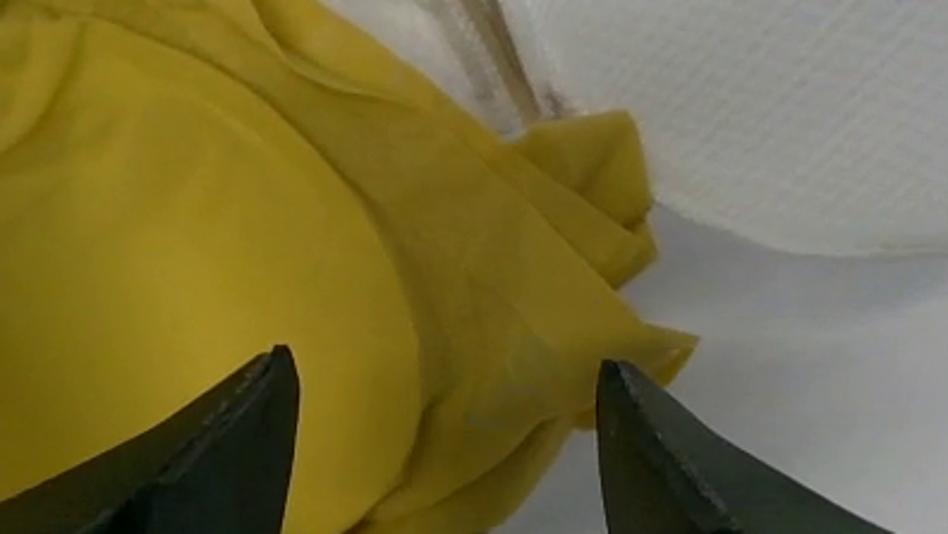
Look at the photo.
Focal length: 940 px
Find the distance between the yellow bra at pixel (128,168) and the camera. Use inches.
In this image, the depth of the yellow bra at pixel (128,168) is roughly 7.8 in.
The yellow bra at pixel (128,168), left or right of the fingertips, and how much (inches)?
The arm's lateral step to align the jaws with the yellow bra at pixel (128,168) is 2.7 in to the left.
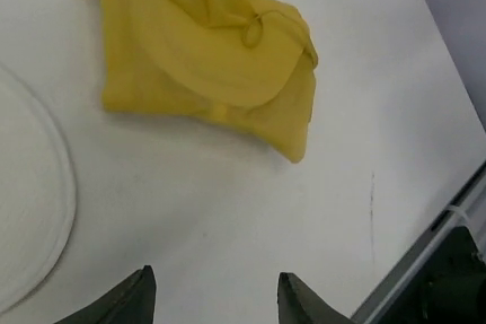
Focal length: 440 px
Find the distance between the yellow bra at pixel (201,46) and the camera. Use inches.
In this image, the depth of the yellow bra at pixel (201,46) is roughly 11.6 in.
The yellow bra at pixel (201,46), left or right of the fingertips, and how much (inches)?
The arm's lateral step to align the jaws with the yellow bra at pixel (201,46) is 0.7 in to the left.
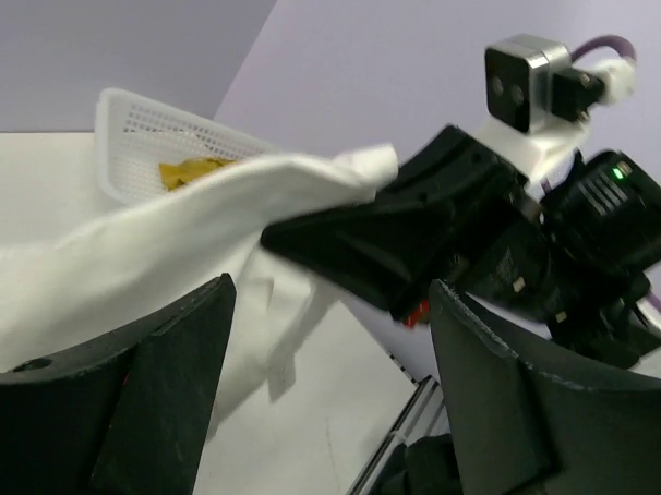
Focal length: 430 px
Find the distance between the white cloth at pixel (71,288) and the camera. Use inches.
In this image, the depth of the white cloth at pixel (71,288) is roughly 5.9 in.
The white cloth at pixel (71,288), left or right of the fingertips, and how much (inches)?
The arm's lateral step to align the jaws with the white cloth at pixel (71,288) is 3.6 in to the left.
